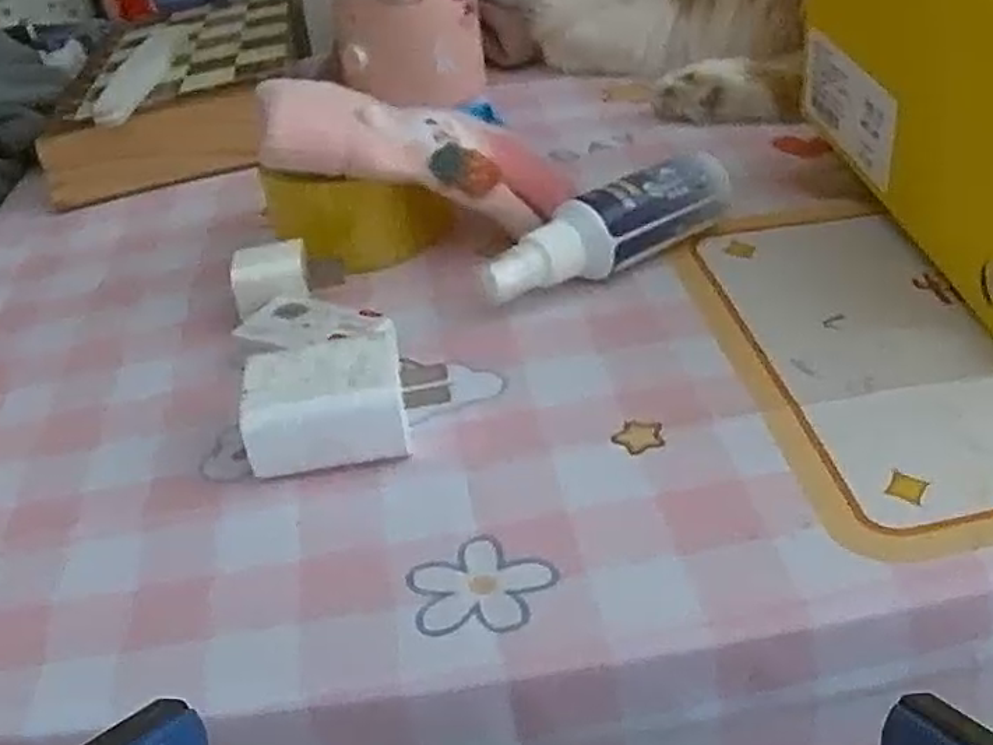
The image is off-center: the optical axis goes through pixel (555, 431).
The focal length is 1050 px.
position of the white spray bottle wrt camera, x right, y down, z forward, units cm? (2.5, -8.5, 38.7)
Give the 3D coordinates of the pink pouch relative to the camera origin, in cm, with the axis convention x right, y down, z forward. (-5.8, -11.7, 39.7)
